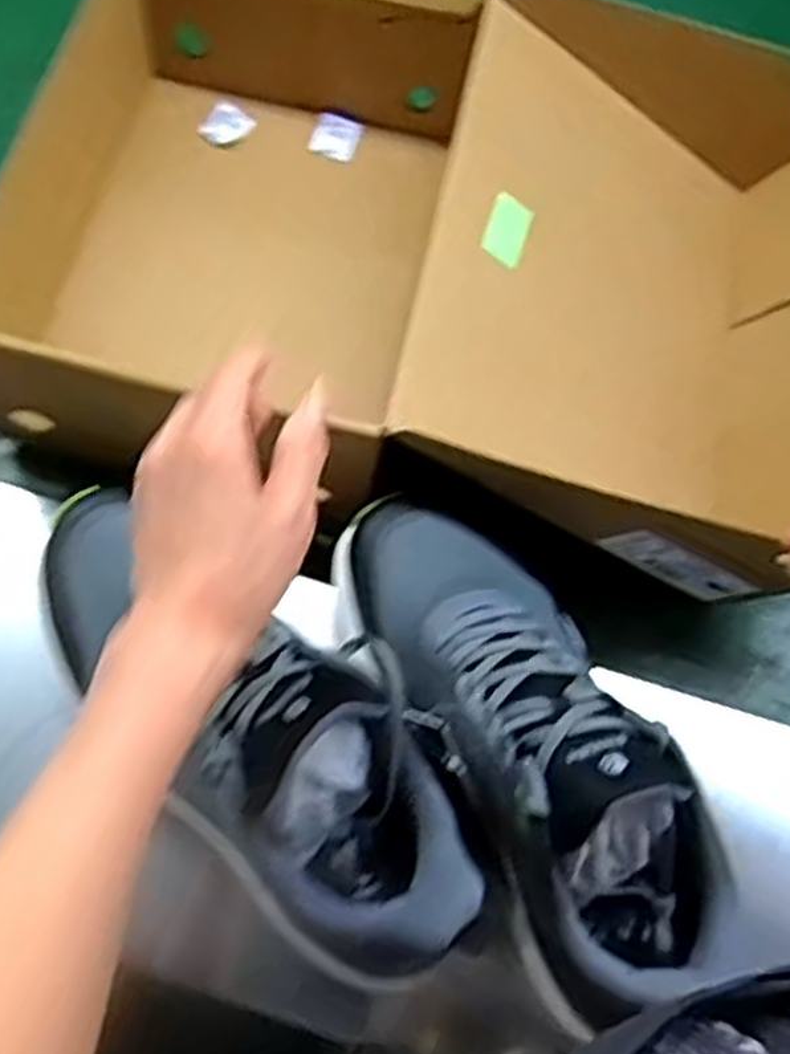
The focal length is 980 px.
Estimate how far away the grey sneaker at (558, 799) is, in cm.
49.0
